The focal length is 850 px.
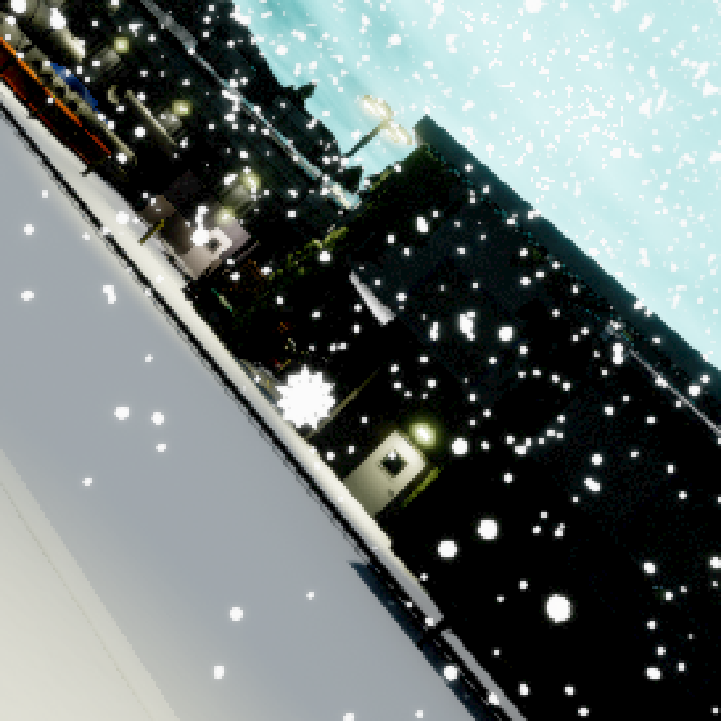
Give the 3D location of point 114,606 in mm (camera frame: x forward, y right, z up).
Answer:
(8198, -2228, -2182)

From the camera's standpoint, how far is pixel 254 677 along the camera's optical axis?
9848 mm

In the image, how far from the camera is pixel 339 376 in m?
28.1

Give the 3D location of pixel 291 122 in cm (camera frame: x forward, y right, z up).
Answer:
(4563, -374, 1332)

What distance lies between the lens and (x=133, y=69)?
1768 inches

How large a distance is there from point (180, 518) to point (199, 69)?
37.2 metres

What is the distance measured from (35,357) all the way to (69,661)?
631 centimetres

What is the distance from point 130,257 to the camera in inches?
1019

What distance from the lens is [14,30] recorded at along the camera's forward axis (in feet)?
128

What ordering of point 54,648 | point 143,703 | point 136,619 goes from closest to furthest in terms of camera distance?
point 54,648, point 143,703, point 136,619

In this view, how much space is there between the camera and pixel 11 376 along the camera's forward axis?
34.2 ft

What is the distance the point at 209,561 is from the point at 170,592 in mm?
1979

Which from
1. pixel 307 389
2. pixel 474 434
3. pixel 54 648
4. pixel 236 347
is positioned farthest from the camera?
pixel 236 347

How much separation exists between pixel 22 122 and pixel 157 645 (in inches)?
1003

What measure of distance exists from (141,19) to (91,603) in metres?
45.3

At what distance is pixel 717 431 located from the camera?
24004mm

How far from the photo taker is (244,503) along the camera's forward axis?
1565cm

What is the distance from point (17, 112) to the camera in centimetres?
3031

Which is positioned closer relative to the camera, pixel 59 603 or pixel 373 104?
pixel 59 603

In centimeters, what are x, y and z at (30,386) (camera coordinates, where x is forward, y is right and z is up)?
(1069, -403, -25)

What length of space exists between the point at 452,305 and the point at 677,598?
437 inches

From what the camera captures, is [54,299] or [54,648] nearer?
[54,648]
